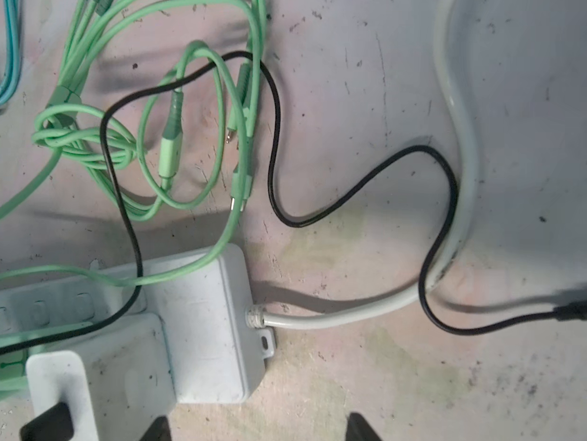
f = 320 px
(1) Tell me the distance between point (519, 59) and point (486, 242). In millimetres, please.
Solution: About 73 mm
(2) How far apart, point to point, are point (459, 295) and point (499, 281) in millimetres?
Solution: About 17 mm
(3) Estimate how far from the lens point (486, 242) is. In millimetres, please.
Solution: About 158 mm
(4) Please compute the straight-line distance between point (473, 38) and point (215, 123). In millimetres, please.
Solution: About 130 mm
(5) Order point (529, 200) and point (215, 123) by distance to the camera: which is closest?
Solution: Point (529, 200)
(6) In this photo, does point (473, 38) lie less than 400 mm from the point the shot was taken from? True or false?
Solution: True
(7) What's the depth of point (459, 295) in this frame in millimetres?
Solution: About 160 mm
